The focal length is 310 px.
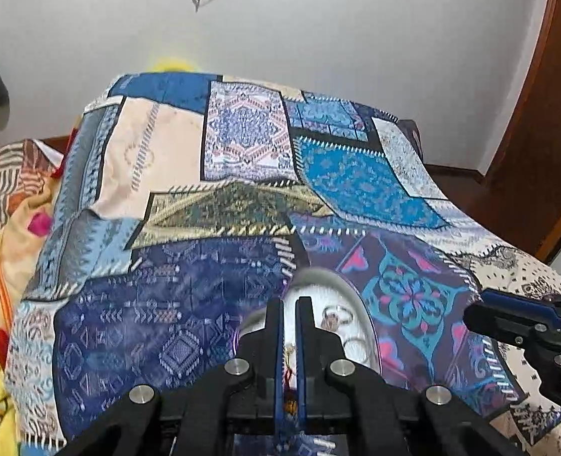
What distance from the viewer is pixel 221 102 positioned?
1.994 feet

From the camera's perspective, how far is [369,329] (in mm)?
202

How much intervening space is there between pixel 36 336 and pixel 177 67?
4.151 feet

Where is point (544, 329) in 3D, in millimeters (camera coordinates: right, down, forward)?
(117, 46, 94)

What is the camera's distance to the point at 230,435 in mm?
66

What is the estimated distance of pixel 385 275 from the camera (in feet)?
0.892

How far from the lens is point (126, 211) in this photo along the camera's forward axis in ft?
1.201

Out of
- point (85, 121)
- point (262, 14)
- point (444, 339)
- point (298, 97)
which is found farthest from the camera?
point (262, 14)

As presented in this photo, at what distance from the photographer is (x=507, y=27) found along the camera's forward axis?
121.0 centimetres

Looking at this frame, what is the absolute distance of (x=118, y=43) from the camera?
3.261 feet

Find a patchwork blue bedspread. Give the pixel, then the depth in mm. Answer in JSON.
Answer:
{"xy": [240, 207], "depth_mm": 358}

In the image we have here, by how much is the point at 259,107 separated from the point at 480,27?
1.607 metres

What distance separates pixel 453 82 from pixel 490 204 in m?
0.906

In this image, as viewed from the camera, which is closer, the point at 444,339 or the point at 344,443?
the point at 344,443

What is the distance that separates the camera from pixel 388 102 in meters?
1.485

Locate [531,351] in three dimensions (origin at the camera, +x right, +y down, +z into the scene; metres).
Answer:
(0.108, 0.053, 0.092)

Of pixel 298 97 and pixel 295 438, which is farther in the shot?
pixel 298 97

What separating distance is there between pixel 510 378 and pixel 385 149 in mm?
565

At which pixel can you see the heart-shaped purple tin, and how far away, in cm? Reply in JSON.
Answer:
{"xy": [362, 307], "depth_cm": 21.2}

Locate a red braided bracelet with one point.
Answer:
(287,380)
